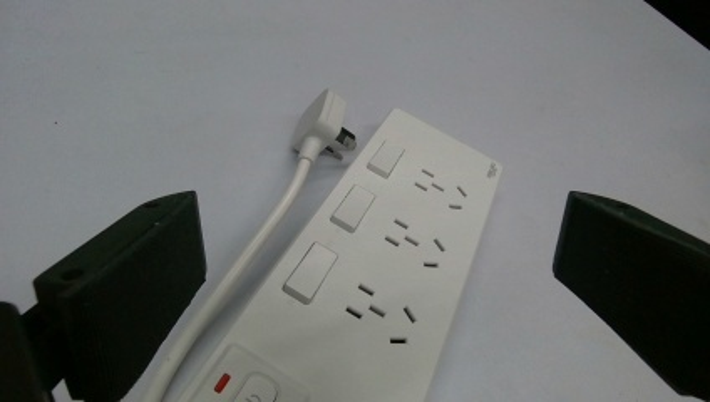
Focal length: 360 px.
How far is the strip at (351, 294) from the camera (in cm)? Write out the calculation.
Real size ≈ 8.4 cm
Endpoints: (290, 247), (436, 361)
Size in the image = √((436 - 290)² + (361 - 247)²) = 185 px
Depth = focal length × real size / size in the image = 360 × 8.4 / 185 = 16.3 cm
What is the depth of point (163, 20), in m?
0.274
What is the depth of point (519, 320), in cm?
20.6
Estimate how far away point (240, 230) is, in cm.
19.9
